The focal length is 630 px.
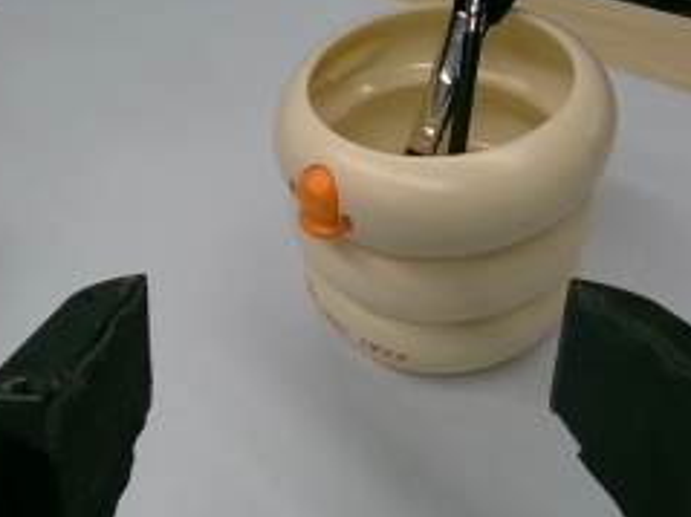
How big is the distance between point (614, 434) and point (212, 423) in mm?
173

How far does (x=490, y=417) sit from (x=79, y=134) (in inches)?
11.31

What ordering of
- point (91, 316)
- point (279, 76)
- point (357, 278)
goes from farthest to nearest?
1. point (279, 76)
2. point (357, 278)
3. point (91, 316)

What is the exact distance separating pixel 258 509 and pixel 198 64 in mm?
289

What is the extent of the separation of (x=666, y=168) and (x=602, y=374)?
235mm

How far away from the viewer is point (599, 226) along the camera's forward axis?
0.901ft

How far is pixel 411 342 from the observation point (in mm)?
216

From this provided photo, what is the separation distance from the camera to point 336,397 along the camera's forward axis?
234mm

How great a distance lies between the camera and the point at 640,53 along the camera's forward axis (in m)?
0.386

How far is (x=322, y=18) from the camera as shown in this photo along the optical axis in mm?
414

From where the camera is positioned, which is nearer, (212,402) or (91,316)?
(91,316)

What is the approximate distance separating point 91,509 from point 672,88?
13.39 inches

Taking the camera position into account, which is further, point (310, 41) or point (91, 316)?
point (310, 41)

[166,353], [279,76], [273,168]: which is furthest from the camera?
[279,76]

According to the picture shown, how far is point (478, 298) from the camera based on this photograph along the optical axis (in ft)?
0.645

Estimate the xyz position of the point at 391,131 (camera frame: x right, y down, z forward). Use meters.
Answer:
(0.018, -0.050, 0.252)

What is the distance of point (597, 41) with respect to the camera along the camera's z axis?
0.398 metres

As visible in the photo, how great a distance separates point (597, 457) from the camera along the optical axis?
92 millimetres

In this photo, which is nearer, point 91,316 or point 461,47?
point 91,316

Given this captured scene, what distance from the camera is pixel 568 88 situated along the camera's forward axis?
0.202 meters

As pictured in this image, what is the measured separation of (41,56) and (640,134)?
1.273 feet

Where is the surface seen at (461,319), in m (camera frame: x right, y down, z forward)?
(0.036, 0.019, 0.203)

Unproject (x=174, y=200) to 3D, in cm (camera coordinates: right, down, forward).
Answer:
(-8.8, -3.0, 31.7)
